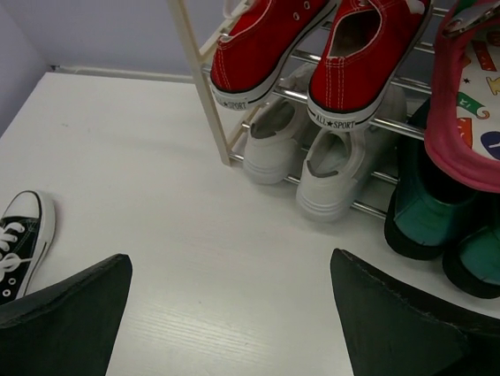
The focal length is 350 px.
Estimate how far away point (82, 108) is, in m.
0.671
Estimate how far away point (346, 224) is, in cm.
48.1
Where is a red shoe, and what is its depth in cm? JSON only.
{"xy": [251, 55], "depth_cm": 31.2}
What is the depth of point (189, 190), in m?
0.546
